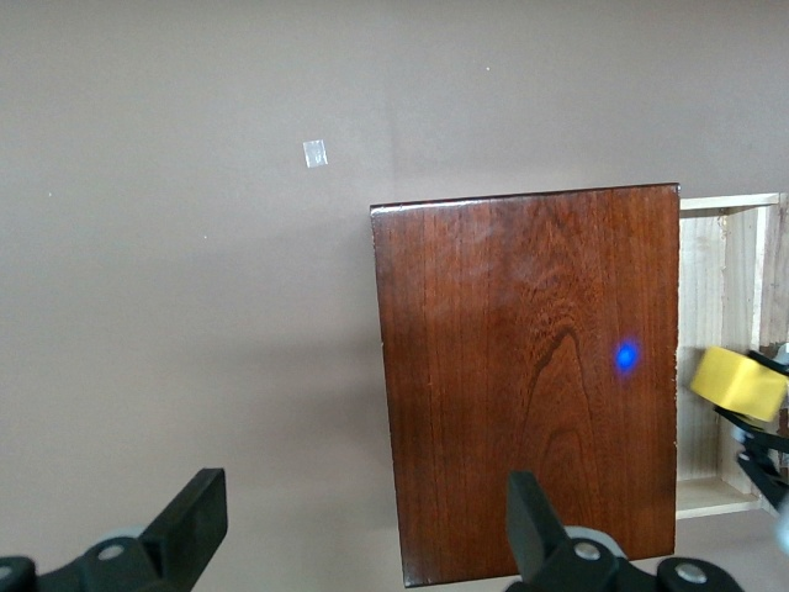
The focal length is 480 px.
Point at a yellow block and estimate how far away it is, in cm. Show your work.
Pixel: (739, 384)
Endpoints: (729, 409), (750, 358)
Size in the image = sqrt((750 - 729)^2 + (409 - 358)^2) = 55 px
True size: about 5.4 cm
Distance from the camera = focal length * true size / size in the image = 480 * 5.4 / 55 = 47.1 cm
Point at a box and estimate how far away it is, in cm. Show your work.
Pixel: (530, 371)
Endpoints: (387, 396), (675, 370)
Size in the image = sqrt((675 - 387)^2 + (396 - 370)^2) = 289 px
True size: about 25.2 cm
Distance from the camera = focal length * true size / size in the image = 480 * 25.2 / 289 = 41.9 cm
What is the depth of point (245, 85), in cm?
55.1
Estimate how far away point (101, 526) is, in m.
0.621
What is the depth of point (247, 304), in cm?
59.1
